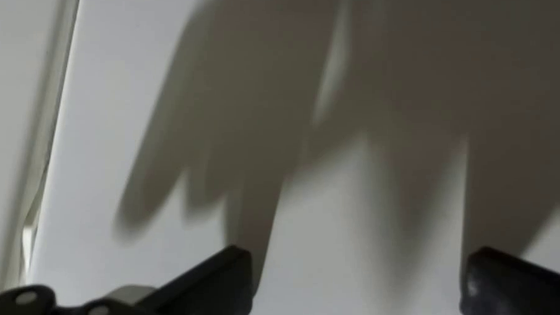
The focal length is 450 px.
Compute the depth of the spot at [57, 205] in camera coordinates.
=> 6.3 inches.
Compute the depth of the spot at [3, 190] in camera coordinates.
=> 6.3 inches.
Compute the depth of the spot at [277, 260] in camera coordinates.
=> 6.3 inches.
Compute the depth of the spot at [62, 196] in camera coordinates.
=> 6.4 inches.
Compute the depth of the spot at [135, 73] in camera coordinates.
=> 7.6 inches.
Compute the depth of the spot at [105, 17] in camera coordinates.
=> 8.2 inches.
